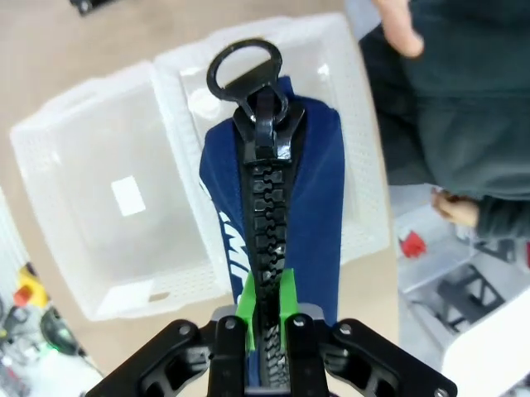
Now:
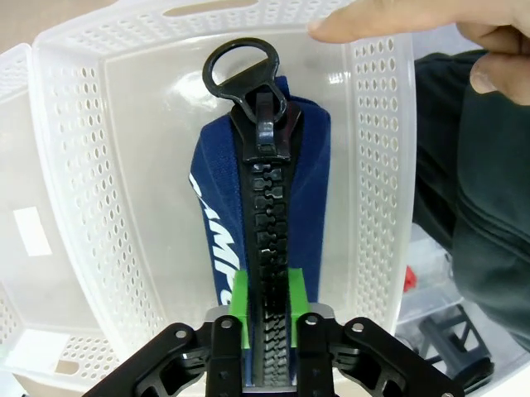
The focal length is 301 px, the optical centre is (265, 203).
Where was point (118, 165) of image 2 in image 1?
[197, 135]
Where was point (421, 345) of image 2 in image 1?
[441, 309]
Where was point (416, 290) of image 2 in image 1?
[427, 255]
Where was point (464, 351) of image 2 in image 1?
[483, 306]
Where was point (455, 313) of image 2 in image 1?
[469, 272]
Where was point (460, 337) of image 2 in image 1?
[478, 295]
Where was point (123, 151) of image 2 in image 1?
[200, 127]
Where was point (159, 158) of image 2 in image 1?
hidden
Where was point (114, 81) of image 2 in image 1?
[190, 85]
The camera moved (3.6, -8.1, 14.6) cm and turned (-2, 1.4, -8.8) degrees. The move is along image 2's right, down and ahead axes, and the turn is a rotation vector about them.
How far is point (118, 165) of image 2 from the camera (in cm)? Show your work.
Match in image 1: (197, 135)
Lens distortion: too large to triangulate
Depth: about 21.6 cm
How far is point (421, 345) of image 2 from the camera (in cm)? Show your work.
Match in image 1: (441, 309)
Lens distortion: too large to triangulate
Depth: about 142.5 cm
